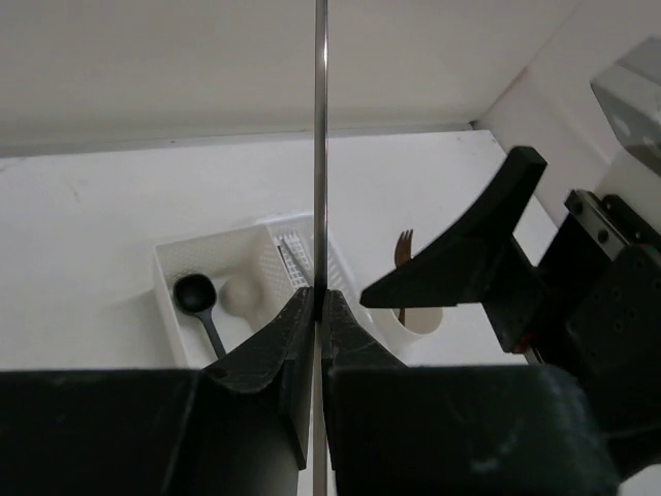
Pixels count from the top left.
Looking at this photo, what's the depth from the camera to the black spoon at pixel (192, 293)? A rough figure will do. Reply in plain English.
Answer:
Roughly 0.45 metres from the viewpoint.
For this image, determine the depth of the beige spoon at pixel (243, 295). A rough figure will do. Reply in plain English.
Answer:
0.47 metres.
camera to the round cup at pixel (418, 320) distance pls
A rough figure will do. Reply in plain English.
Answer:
Close to 0.49 metres.
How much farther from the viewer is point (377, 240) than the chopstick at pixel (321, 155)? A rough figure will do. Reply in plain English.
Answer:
Just about 0.45 metres.
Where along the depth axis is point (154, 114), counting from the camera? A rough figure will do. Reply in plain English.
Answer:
Around 0.55 metres.
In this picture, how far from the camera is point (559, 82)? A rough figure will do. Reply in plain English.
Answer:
About 0.76 metres from the camera.
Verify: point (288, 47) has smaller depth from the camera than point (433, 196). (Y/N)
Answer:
Y
